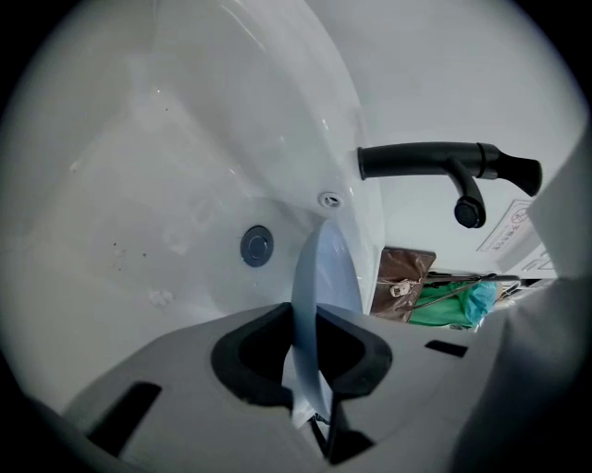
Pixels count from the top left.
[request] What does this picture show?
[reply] A gripper holds a pale, thin-edged dish over a white sink, with a black faucet and some bags off to the right.
[request] Now determine: the round drain @ <258, 246> or the spot at <206, 212>, which is farther from the camera? Answer in a sentence.
[reply] The round drain @ <258, 246> is further.
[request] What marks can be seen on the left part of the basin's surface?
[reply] There are a few small dark specks on the white surface.
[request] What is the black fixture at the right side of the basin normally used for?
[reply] Running water into the sink
